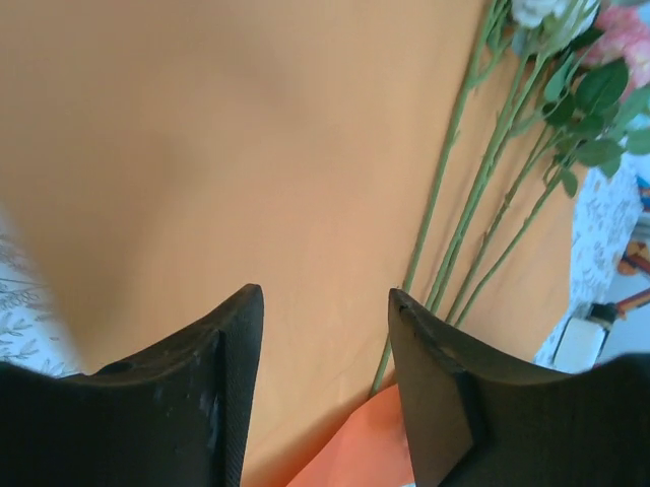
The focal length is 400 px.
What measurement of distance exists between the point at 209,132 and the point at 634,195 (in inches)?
32.44

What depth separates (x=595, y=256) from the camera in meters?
0.661

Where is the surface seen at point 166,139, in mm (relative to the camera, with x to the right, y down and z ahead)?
(-71, -48, 183)

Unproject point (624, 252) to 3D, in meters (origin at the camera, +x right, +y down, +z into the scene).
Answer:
(0.653, 0.017, 0.848)

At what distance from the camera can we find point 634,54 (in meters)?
0.329

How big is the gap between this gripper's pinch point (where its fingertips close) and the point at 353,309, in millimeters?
152

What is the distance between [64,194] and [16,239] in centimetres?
2.5

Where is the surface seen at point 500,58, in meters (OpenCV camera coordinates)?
(0.150, -0.156, 0.330)

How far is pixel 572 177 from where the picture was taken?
46.2 centimetres

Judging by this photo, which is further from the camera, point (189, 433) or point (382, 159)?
point (382, 159)

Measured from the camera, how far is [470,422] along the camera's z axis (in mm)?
65

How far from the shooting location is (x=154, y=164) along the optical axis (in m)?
0.182

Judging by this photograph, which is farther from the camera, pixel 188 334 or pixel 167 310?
pixel 167 310

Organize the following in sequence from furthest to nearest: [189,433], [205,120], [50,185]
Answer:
1. [205,120]
2. [50,185]
3. [189,433]

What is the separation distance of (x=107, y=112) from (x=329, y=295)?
0.173 m

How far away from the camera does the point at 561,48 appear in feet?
1.035

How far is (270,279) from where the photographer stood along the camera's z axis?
24.0 cm

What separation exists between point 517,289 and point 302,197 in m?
0.357

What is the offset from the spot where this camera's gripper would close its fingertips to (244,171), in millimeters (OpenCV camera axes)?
(-42, -57, 63)

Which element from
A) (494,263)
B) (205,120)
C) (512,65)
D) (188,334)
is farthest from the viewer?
(494,263)

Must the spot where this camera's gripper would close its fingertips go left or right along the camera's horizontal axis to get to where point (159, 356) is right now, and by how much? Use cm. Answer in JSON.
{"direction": "left", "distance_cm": 3.5}

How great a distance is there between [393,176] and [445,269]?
0.118 meters

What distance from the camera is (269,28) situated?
0.660ft

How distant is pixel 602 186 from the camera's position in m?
0.595

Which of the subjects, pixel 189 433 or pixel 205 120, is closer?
pixel 189 433

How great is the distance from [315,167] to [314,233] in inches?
1.64

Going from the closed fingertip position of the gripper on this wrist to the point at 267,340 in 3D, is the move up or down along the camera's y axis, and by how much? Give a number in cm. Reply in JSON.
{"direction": "down", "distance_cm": 4.2}
